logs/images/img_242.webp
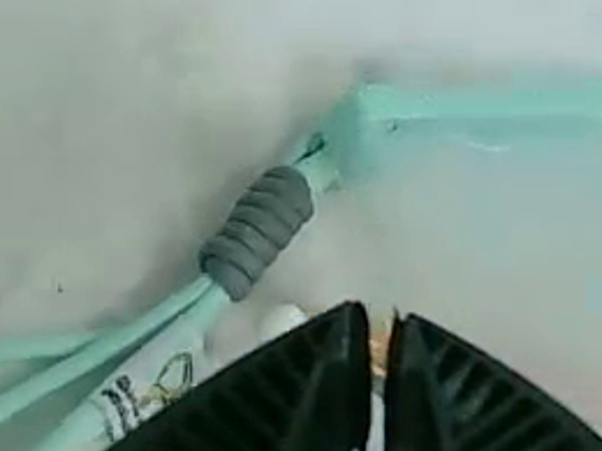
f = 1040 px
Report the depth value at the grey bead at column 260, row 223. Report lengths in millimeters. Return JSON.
{"answer_mm": 261}

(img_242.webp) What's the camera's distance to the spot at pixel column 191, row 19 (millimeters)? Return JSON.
{"answer_mm": 297}

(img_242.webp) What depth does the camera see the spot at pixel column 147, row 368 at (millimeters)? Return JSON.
{"answer_mm": 250}

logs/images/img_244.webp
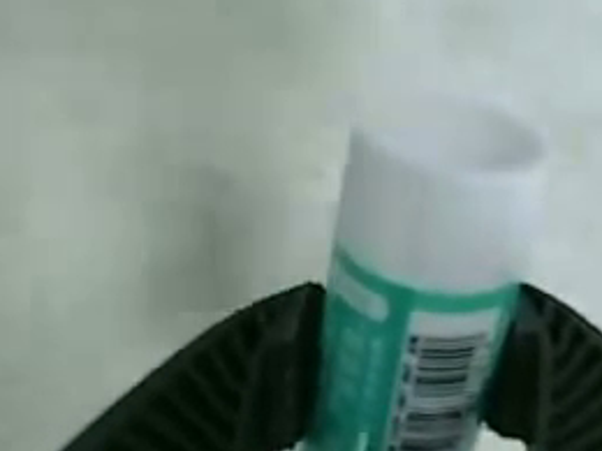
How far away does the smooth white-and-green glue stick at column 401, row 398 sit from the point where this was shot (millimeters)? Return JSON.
{"answer_mm": 125}

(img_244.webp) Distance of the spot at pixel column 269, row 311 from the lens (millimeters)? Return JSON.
{"answer_mm": 134}

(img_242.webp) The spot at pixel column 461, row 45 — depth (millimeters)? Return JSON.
{"answer_mm": 314}

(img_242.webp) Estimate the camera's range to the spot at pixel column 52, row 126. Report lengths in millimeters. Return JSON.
{"answer_mm": 277}

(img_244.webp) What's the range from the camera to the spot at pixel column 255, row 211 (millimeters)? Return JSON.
{"answer_mm": 187}

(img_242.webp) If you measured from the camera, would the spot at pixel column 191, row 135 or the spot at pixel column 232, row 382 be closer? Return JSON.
{"answer": "spot at pixel column 232, row 382"}

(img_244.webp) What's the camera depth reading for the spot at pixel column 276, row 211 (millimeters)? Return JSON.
{"answer_mm": 186}

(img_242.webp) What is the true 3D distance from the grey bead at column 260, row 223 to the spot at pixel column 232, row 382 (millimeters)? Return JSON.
{"answer_mm": 140}

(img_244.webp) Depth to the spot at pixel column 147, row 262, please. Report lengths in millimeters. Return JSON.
{"answer_mm": 195}

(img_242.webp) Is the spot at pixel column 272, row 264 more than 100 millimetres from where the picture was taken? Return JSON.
{"answer": true}

